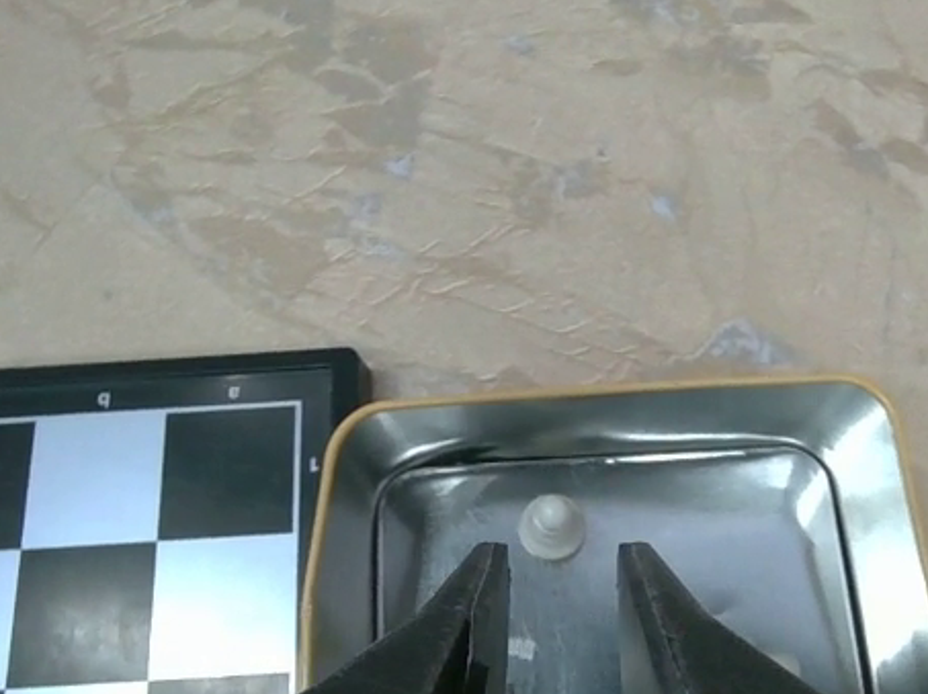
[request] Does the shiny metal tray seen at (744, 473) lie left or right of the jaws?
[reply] Right.
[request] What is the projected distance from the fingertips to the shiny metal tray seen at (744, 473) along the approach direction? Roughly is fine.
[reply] 6 centimeters.
